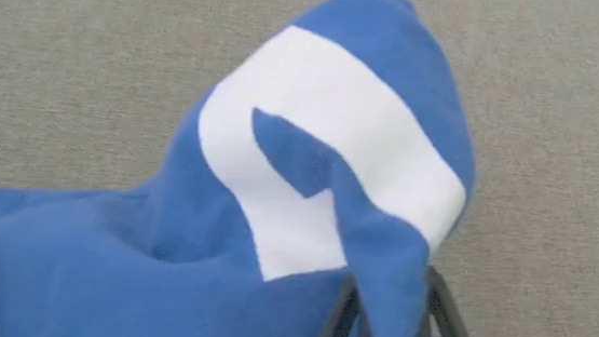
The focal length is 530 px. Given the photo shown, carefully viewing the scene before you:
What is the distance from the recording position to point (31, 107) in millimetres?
258

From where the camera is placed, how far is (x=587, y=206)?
0.251m

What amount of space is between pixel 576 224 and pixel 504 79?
0.095m

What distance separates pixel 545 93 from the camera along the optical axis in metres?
0.291

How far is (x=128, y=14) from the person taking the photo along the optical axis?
0.971 ft

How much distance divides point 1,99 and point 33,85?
0.56 inches

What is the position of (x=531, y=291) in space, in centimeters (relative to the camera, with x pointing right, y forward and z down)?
(10.4, 22.3, 5.5)

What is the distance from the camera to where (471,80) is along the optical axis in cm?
28.9

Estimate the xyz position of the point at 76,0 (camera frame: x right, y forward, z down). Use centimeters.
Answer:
(-11.2, 30.0, -8.5)

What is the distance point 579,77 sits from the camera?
0.303m

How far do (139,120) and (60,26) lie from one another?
0.072 meters

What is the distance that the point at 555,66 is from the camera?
30.6cm

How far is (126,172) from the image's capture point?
242 millimetres

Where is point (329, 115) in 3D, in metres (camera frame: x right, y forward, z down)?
(0.006, 0.101, -0.010)

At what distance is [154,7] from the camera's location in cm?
30.2
